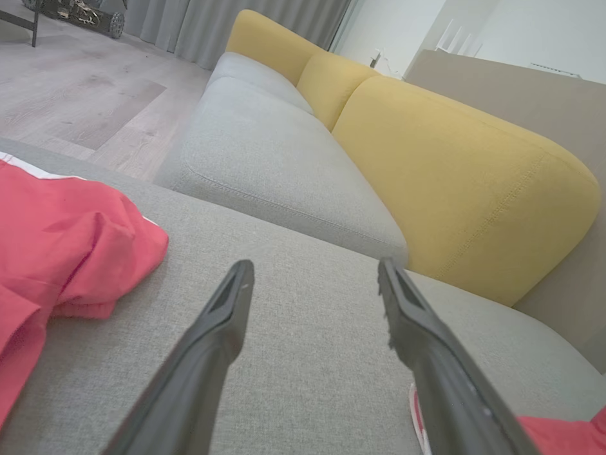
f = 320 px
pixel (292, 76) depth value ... 261.3 cm.
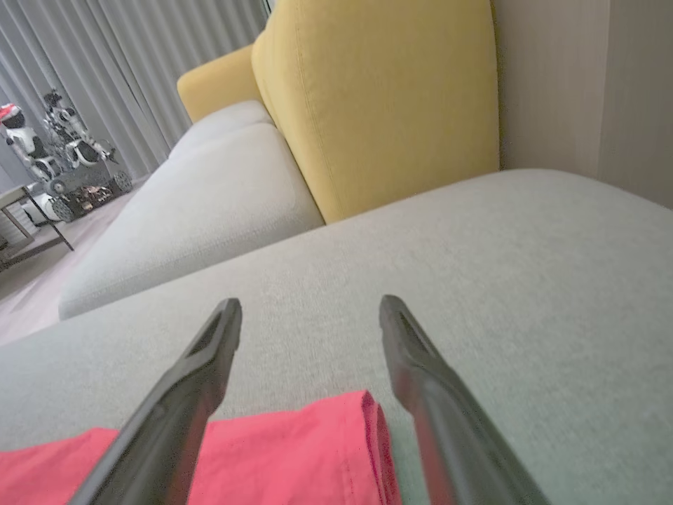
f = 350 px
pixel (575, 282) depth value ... 26.3 cm.
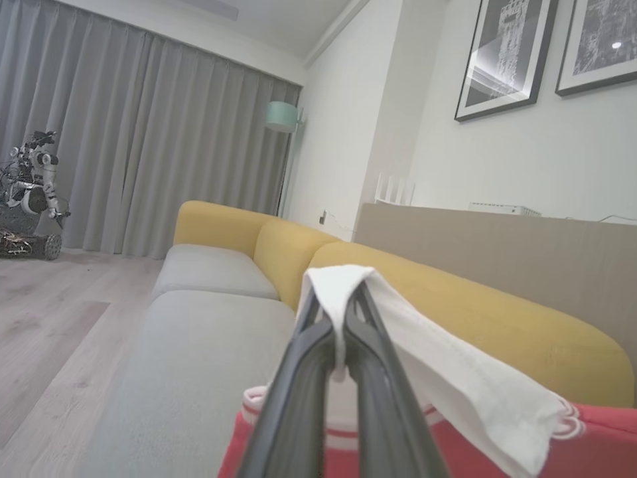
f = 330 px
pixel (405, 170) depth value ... 186.1 cm.
